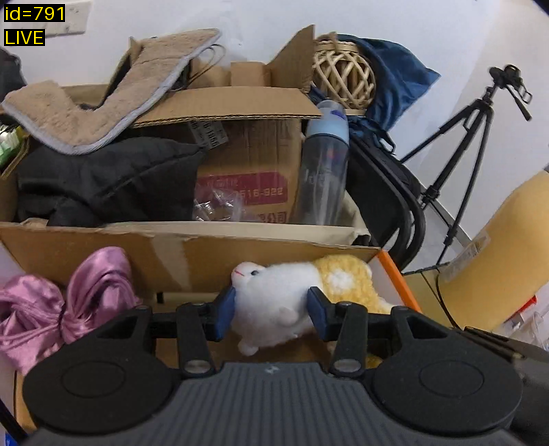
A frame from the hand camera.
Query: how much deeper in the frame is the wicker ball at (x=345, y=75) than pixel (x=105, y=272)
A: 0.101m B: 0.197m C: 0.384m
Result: C
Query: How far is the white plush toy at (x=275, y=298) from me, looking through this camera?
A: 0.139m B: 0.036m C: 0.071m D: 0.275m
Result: A
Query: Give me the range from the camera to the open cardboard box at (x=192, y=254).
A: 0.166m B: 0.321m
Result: A
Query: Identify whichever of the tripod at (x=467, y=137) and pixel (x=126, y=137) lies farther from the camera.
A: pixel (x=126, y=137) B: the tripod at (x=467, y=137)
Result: B
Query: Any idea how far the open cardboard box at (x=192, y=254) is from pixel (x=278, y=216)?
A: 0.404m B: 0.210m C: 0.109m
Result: B
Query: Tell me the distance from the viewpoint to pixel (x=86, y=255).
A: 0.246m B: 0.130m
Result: B
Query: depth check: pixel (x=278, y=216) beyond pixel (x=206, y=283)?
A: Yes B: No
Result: A
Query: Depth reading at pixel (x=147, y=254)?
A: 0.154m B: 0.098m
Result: A
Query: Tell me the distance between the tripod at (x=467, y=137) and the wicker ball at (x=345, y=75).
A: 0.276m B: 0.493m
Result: B
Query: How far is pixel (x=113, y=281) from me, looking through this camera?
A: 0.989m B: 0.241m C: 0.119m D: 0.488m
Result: C
